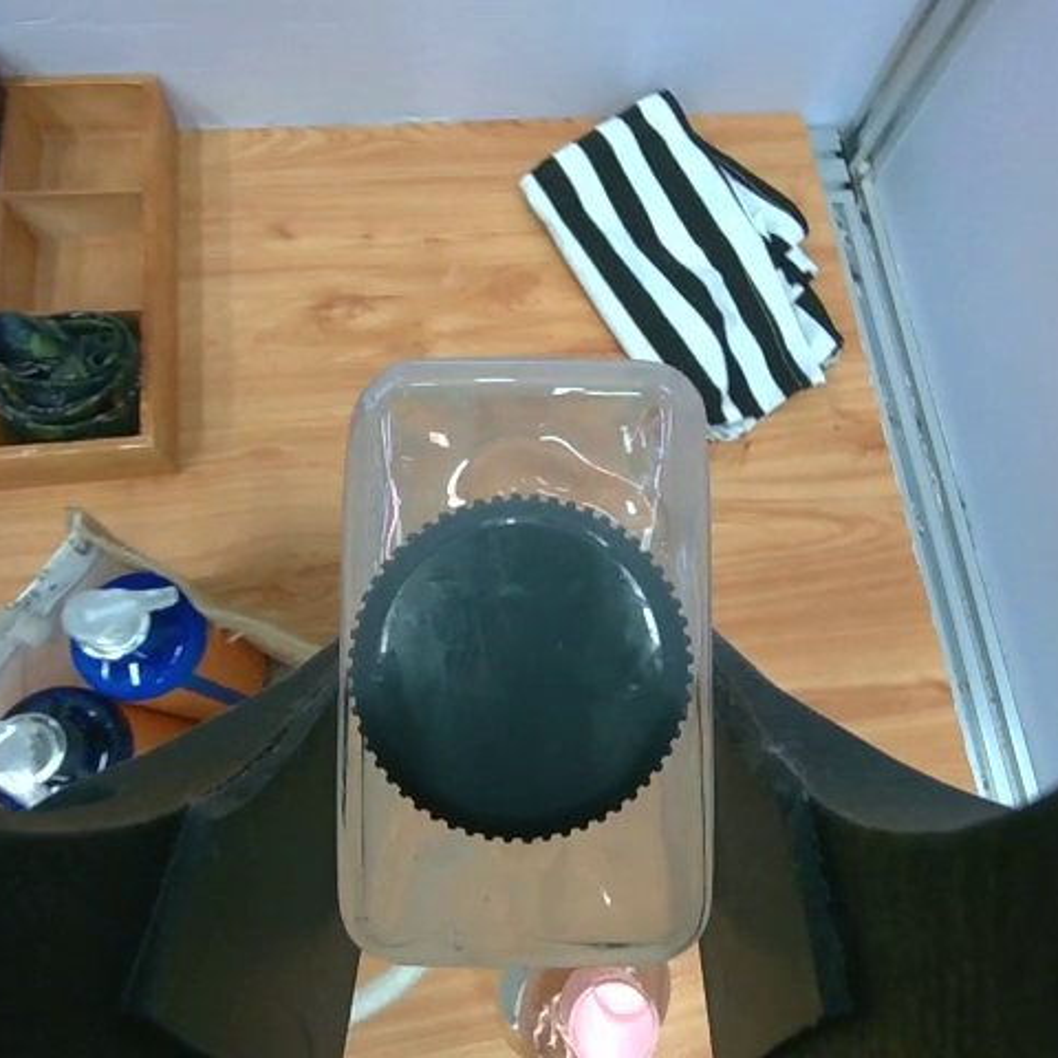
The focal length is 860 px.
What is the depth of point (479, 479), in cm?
12.1
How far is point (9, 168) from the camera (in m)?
0.527
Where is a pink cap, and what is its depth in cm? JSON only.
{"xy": [607, 1012], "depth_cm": 28.5}
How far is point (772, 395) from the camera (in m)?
0.575
